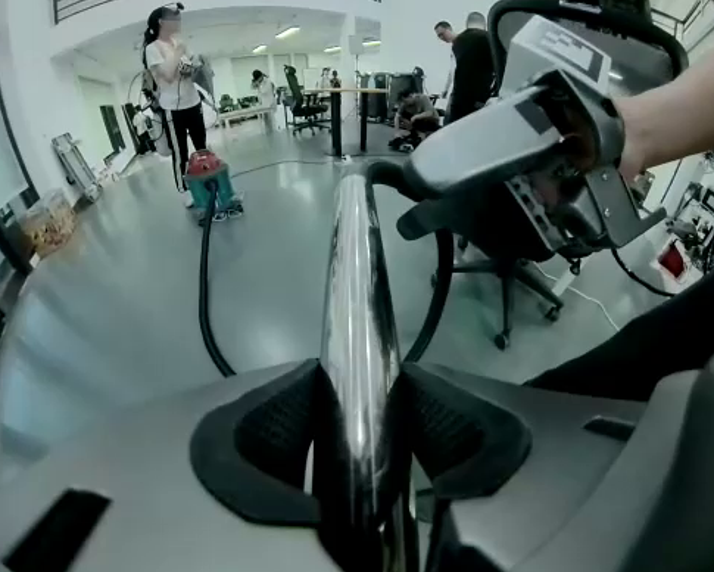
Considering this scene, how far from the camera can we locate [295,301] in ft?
3.248

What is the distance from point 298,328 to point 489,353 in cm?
78.1

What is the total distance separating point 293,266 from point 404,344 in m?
0.670

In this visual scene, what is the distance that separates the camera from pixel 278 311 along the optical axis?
3.128 feet

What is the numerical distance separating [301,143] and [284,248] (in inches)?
94.68

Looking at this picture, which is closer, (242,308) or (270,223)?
(242,308)

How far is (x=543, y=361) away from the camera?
770 mm

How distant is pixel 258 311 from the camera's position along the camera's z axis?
37.38 inches

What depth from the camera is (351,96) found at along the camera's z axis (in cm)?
407.1

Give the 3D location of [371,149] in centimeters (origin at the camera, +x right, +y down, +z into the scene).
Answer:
(19.1, -173.2, 250.9)

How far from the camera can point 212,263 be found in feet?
3.727

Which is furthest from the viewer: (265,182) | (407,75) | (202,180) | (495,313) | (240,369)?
(407,75)

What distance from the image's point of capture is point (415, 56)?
2962 millimetres

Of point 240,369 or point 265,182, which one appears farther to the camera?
point 265,182

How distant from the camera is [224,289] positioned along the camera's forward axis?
1017 millimetres

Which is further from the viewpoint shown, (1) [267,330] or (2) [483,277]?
(2) [483,277]

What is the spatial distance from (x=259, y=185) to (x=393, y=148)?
185.6 centimetres

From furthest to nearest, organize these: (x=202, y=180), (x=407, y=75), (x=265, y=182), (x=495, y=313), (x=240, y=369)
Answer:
(x=407, y=75), (x=265, y=182), (x=202, y=180), (x=495, y=313), (x=240, y=369)

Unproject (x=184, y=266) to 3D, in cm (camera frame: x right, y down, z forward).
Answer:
(-101.0, -9.0, 111.6)

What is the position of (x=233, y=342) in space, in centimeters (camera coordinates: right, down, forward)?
(-50.1, 24.2, 84.4)

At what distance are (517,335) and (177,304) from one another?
1.600 meters

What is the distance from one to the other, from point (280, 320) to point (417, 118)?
9.968 ft

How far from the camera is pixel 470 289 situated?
1030 millimetres
